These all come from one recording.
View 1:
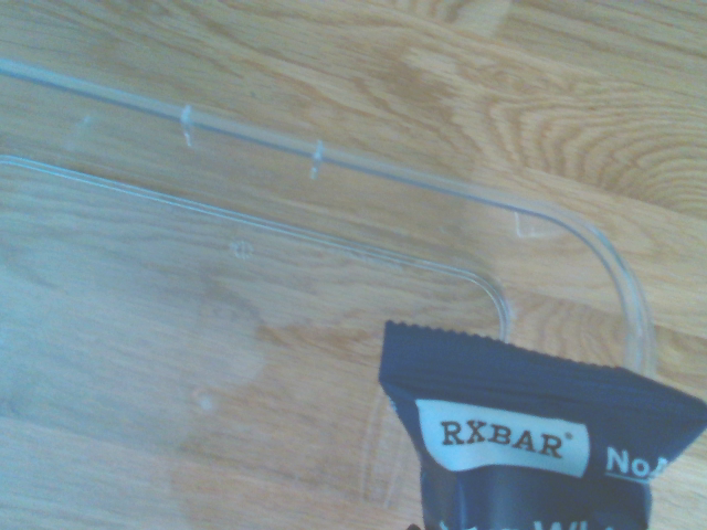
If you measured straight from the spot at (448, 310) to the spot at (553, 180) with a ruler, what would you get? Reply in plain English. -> I get 7.5 centimetres.
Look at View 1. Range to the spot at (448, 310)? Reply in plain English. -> It's roughly 28.7 centimetres from the lens.
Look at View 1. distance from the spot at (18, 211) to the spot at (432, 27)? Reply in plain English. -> About 18.9 centimetres.
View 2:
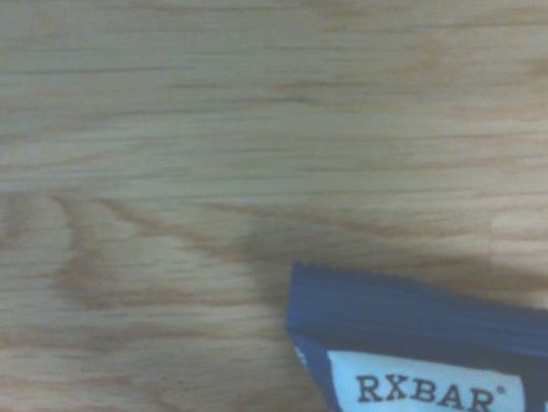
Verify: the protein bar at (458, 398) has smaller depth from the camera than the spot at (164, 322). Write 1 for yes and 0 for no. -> 1
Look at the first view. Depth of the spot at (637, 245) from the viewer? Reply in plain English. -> Looks like 30.0 centimetres.
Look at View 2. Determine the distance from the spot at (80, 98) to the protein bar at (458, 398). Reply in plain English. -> I get 8.8 centimetres.
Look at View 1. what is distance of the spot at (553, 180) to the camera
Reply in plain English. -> Roughly 29.8 centimetres from the viewpoint.
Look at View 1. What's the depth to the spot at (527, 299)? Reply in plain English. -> 29.2 centimetres, roughly.
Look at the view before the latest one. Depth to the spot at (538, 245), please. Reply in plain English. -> About 29.4 centimetres.
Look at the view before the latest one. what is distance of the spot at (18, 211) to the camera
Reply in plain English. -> That's 26.8 centimetres.
